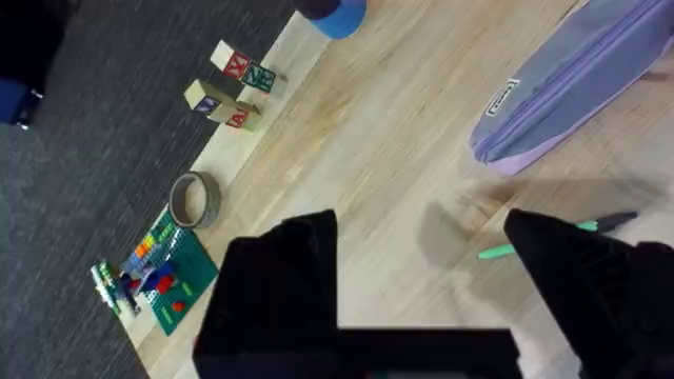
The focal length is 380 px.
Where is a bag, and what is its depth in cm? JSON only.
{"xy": [570, 85], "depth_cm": 31.2}
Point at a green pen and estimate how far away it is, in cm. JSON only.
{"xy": [497, 252], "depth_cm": 41.0}
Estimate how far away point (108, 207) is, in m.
2.256
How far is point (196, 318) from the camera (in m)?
0.626
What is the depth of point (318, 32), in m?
0.551
